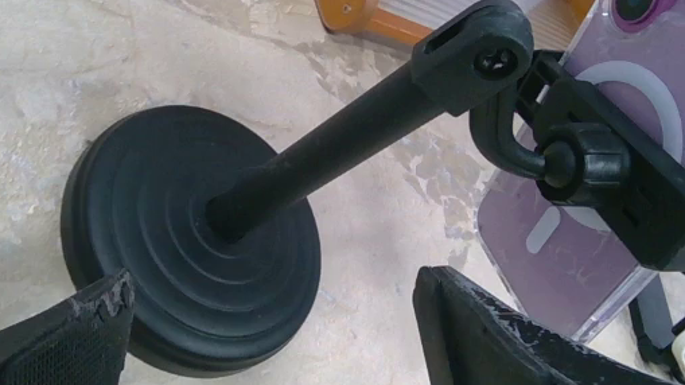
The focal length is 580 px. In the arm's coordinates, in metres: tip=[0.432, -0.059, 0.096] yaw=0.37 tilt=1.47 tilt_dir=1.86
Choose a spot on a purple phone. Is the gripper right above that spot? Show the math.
Purple phone: at (680, 57)
Spot straight below the gripper: (153, 356)
Gap right in the picture ≈ 0.075 m
Gap up in the picture ≈ 0.062 m
Picture right, in the arm's axes = (cos(yaw), sin(yaw)) = (cos(0.37), sin(0.37)) = (0.932, 0.362)
Picture up, in the arm's axes = (-sin(yaw), cos(yaw)) = (-0.362, 0.932)
Move = gap right * picture right + gap up * picture up = 0.075 * (0.932, 0.362) + 0.062 * (-0.362, 0.932) = (0.047, 0.085) m
New position = tip + move = (0.432, -0.059) + (0.047, 0.085) = (0.479, 0.026) m
Distance to move = sqrt(0.047^2 + 0.085^2) = 0.097 m
Lined up (within 0.02 m)? 0.097 >= 0.02, so no
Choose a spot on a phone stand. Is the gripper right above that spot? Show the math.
Phone stand: at (168, 218)
Spot straight below the gripper: (153, 356)
Gap right in the picture ≈ -0.008 m, ignoring height (the point only appears right of the landing spot because of the viewpoint)
Gap up in the picture ≈ 0.047 m
Picture right, in the arm's axes = (cos(yaw), sin(yaw)) = (cos(0.37), sin(0.37)) = (0.932, 0.362)
Picture up, in the arm's axes = (-sin(yaw), cos(yaw)) = (-0.362, 0.932)
Move = gap right * picture right + gap up * picture up = -0.008 * (0.932, 0.362) + 0.047 * (-0.362, 0.932) = (-0.024, 0.041) m
New position = tip + move = (0.432, -0.059) + (-0.024, 0.041) = (0.408, -0.018) m
Distance to move = sqrt((-0.024)^2 + 0.041^2) = 0.048 m
Lined up (within 0.02 m)? 0.048 >= 0.02, so no
